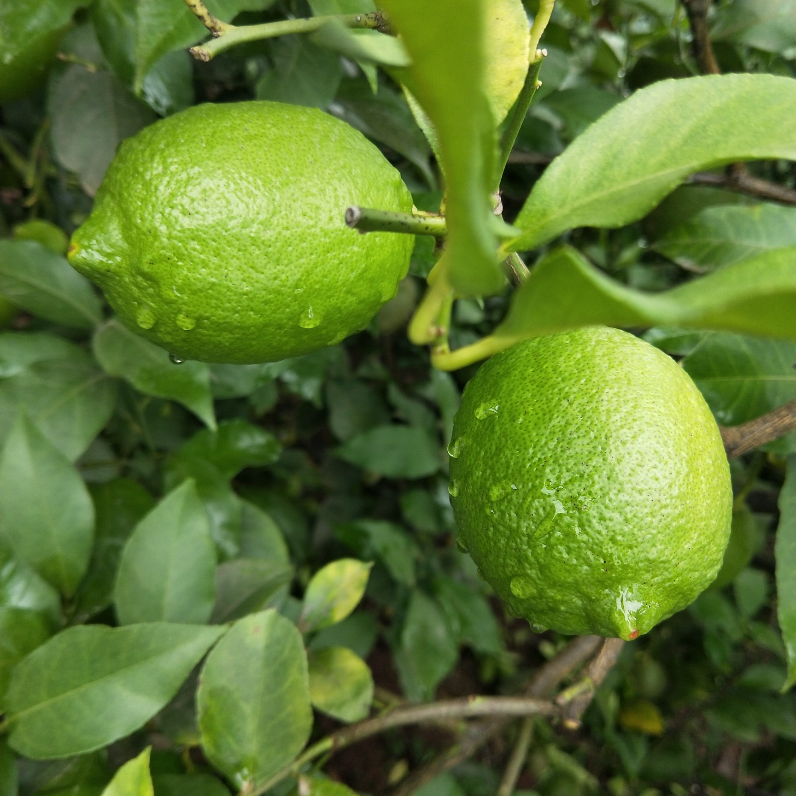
The green leaf at pixel 98,684 width?
[a] 3.7 cm
[b] 6.2 cm
[c] 2.3 cm
[d] 10.2 cm
a
Grasp planning: width of the thin twig at pixel 395,222, in centimeters?
0.5 cm.
Exceeds 3.2 cm in width: the unripe lemon on branch at pixel 243,233?
[a] Yes
[b] No
a
